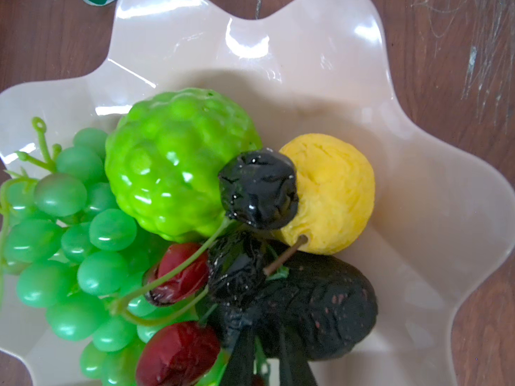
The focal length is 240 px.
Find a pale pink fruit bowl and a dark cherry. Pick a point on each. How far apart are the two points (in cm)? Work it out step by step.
Pale pink fruit bowl: at (307, 69), depth ≈ 11.9 cm
Dark cherry: at (258, 188), depth ≈ 7.6 cm
Offset in the image plane ≈ 6.3 cm
Depth offset = 11.9 - 7.6 = 4.3 cm
Straight-line distance = √(offset in the image plane² + depth offset²) = √(6.3² + 4.3²) = 7.6 cm
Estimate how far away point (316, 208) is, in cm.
8.9
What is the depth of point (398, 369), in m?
0.107
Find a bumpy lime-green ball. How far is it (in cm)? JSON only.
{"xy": [176, 161], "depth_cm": 9.1}
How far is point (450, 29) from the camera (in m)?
0.153
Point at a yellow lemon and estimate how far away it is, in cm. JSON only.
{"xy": [333, 190], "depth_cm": 9.1}
